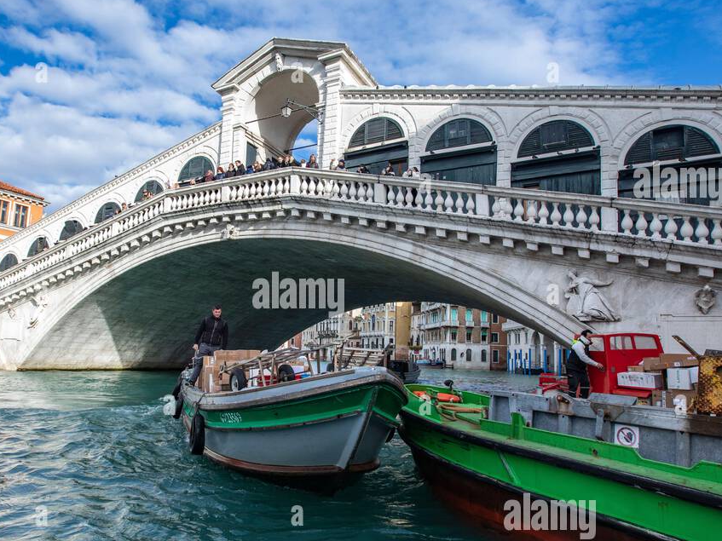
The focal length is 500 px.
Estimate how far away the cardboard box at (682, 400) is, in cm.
508.2
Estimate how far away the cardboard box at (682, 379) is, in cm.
565.6
